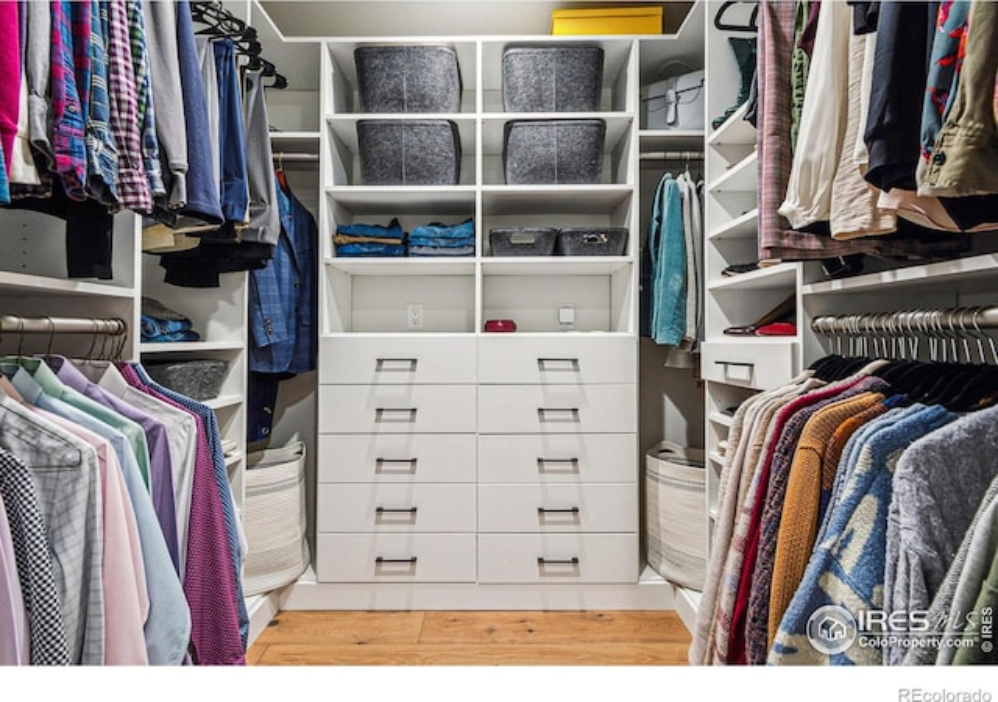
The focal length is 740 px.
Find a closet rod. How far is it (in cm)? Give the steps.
Position in the image: (671, 156)
Edge pixels: (640, 156), (702, 155)
Span in pixels = √((702 - 640)² + (156 - 155)²) = 62 px
Actual span ≈ 25.4 cm
Distance = focal length × actual span / span in pixels = 740 × 25.4 / 62 = 303.2 cm
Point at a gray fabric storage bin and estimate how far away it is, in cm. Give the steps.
Position in the image: (407, 78)
Edge pixels: (357, 75), (460, 83)
Span in pixels = √((460 - 357)² + (83 - 75)²) = 103 px
Actual span ≈ 39.8 cm
Distance = focal length × actual span / span in pixels = 740 × 39.8 / 103 = 285.9 cm
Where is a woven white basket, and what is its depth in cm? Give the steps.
Position in the image: (275, 518)
Edge pixels: (268, 590), (279, 448)
Span in pixels = √((279 - 268)² + (590 - 448)²) = 142 px
Actual span ≈ 54.0 cm
Distance = focal length × actual span / span in pixels = 740 × 54.0 / 142 = 281.4 cm
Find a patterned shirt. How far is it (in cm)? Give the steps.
Position in the image: (206, 548)
Edge pixels: (141, 367), (228, 663)
Span in pixels = √((228 - 141)² + (663 - 367)²) = 309 px
Actual span ≈ 70.7 cm
Distance = focal length × actual span / span in pixels = 740 × 70.7 / 309 = 169.3 cm
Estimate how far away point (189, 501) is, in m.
1.714
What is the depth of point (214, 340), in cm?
267.2
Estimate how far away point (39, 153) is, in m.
1.436
